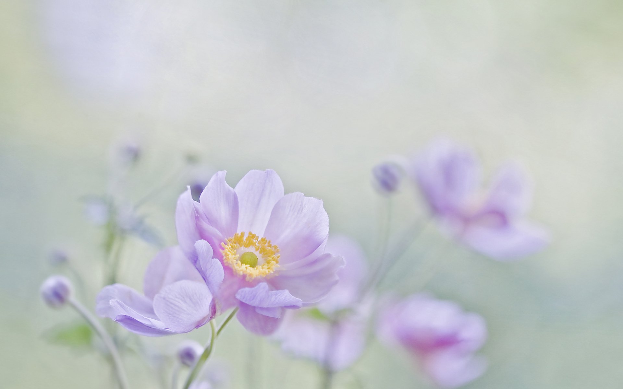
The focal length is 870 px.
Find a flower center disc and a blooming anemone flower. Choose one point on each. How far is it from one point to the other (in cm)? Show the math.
Flower center disc: at (250, 255), depth: about 28.4 cm
Blooming anemone flower: at (258, 247), depth: about 28.7 cm
Difference in the image plane: about 0.3 cm
Depth difference = 28.7 - 28.4 = 0.3 cm
Straight-line distance = sqrt(difference in the image plane^2 + depth difference^2) = sqrt(0.3^2 + 0.3^2) = 0.4 cm
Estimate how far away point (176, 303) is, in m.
0.258
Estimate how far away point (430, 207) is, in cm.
42.5
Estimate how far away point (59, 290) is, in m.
0.305
